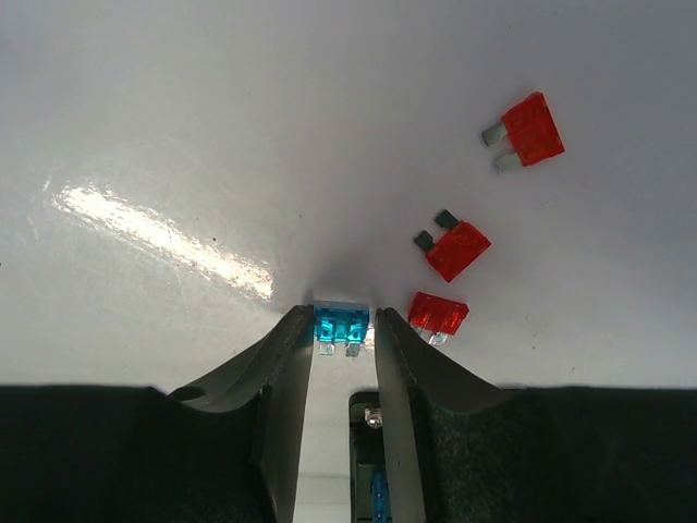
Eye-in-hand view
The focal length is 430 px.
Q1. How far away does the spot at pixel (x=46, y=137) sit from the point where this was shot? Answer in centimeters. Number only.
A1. 12.5

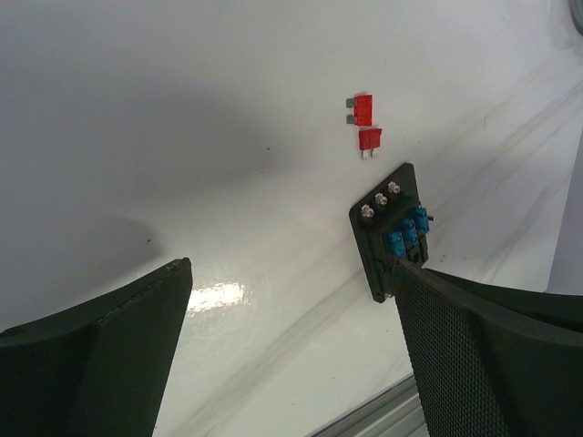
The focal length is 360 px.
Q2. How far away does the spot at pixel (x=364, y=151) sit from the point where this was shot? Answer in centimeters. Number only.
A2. 23.1

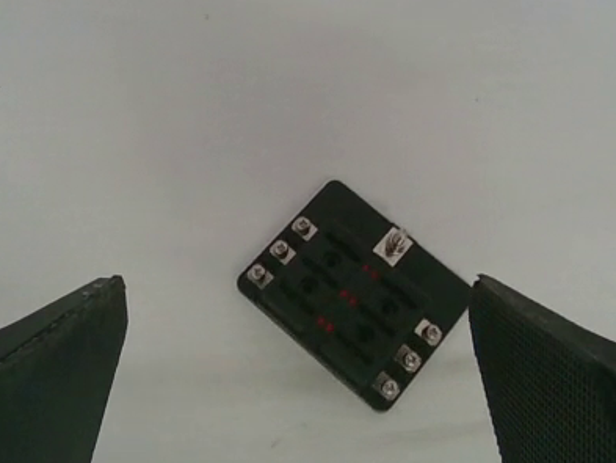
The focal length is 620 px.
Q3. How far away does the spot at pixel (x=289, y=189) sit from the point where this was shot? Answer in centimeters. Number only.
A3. 29.2

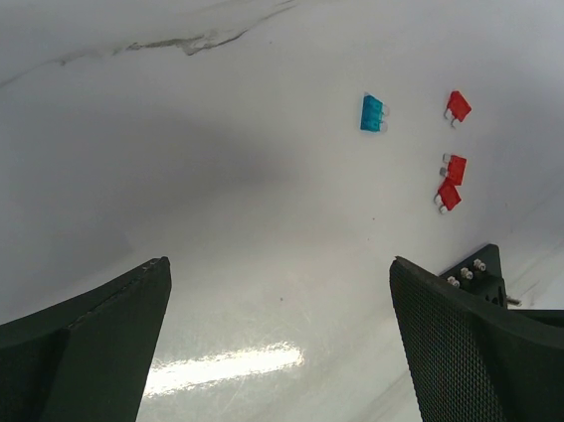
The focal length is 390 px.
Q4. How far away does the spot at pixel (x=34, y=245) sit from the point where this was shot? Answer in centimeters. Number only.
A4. 14.1

